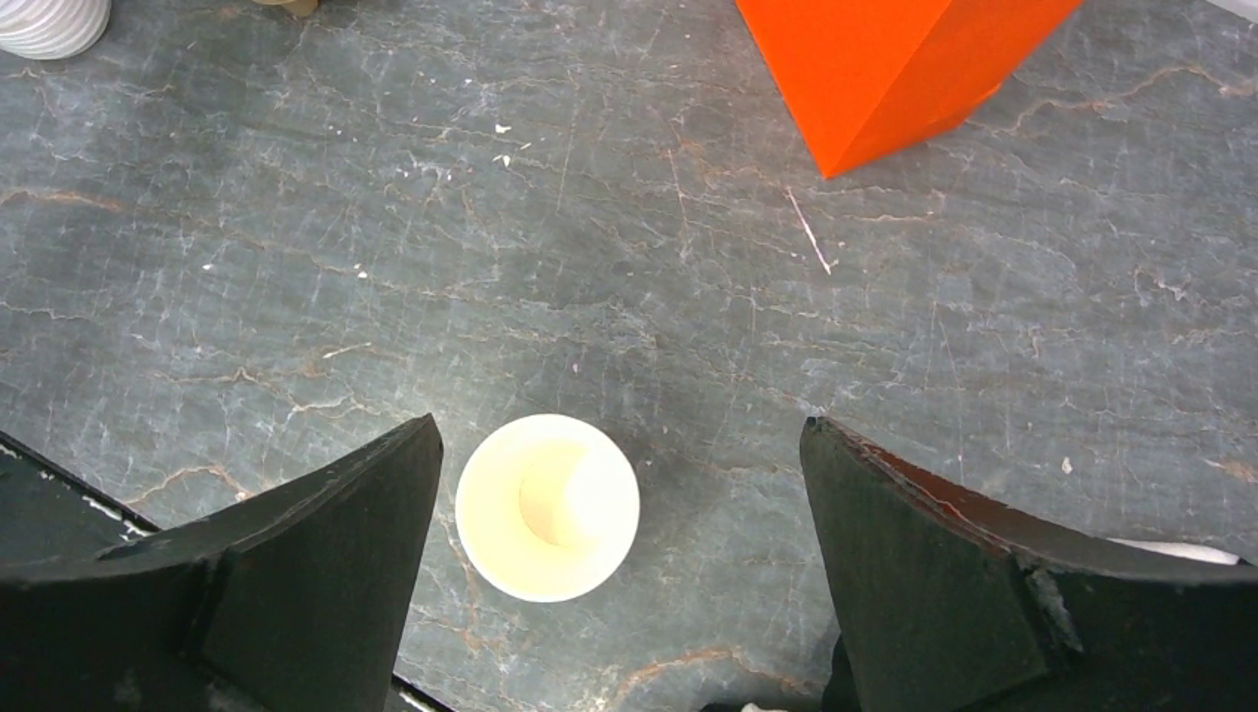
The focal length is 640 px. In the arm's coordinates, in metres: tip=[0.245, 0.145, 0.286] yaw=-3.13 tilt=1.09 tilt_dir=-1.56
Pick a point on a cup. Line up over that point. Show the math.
Cup: pixel (548, 505)
Where the gripper would land: (622, 461)
Offset right in the picture: about -0.041 m
Offset up in the picture: about -0.022 m
Picture right, in the arm's axes = (cos(yaw), sin(yaw)) = (cos(-3.13), sin(-3.13)) = (-1.000, -0.012)
Picture up, in the arm's axes = (-sin(yaw), cos(yaw)) = (0.012, -1.000)
Move = offset right * picture right + offset up * picture up = -0.041 * (-1.000, -0.012) + (-0.022) * (0.012, -1.000) = (0.041, 0.022) m
Target = tip + move = (0.245, 0.145) + (0.041, 0.022) = (0.286, 0.167) m
Distance to move = sqrt(0.041^2 + 0.022^2) = 0.047 m
Lined up to begin with (within 0.02 m)? 0.047 >= 0.02, so no
